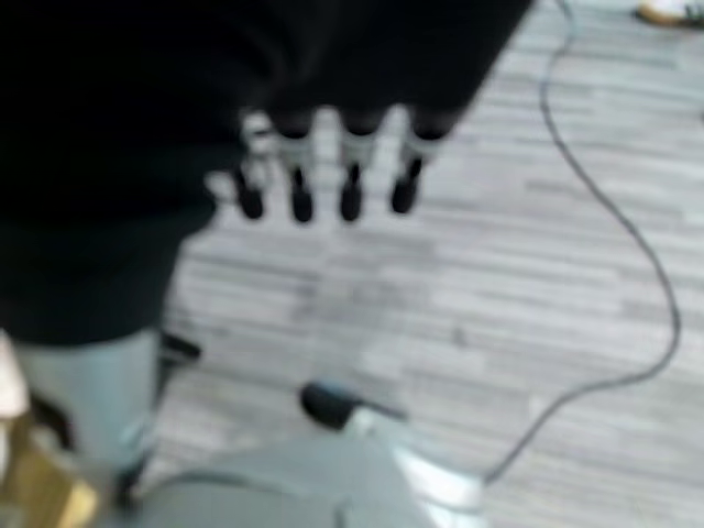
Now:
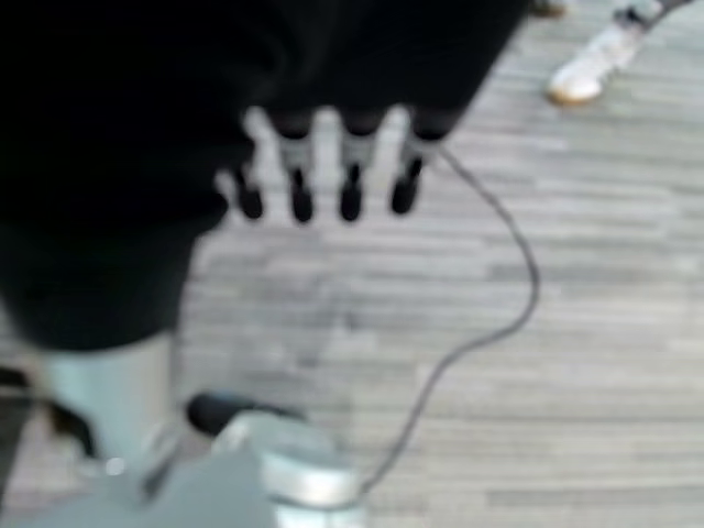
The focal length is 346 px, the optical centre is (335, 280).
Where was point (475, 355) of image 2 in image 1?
[597, 397]
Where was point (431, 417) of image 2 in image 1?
[540, 452]
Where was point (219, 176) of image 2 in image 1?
on the gripper
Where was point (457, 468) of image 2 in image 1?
[563, 510]
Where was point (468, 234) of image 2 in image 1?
[600, 264]
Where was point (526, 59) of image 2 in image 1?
[683, 77]
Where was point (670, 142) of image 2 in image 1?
out of view
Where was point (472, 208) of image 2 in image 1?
[608, 236]
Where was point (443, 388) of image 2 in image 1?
[557, 425]
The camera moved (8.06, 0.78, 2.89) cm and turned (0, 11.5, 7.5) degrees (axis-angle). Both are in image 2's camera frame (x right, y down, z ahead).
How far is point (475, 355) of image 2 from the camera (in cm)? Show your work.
In image 1: (597, 397)
Lens distortion: small
With the camera's turn undone = (597, 397) rotated by (0, -11.5, -7.5) degrees = (512, 356)
Parallax in x = 512 − 475 = 37 px
Pixels from centre = 512 − 335 = 177 px
Depth = (focal length × move right − pixels from centre × move ahead) ÷ parallax = (346 × 8.06 − 177 × 2.89) ÷ 37 = (2788.76 − 511.53) ÷ 37 = 2277.23 ÷ 37 = 61.5 cm
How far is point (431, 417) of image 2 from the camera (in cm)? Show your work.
In image 1: (540, 452)
Lens distortion: small
With the camera's turn undone = (540, 452) rotated by (0, -11.5, -7.5) degrees = (473, 414)
Parallax in x = 473 − 431 = 42 px
Pixels from centre = 473 − 335 = 138 px
Depth = (focal length × move right − pixels from centre × move ahead) ÷ parallax = (346 × 8.06 − 138 × 2.89) ÷ 42 = (2788.76 − 398.82) ÷ 42 = 2389.94 ÷ 42 = 56.9 cm
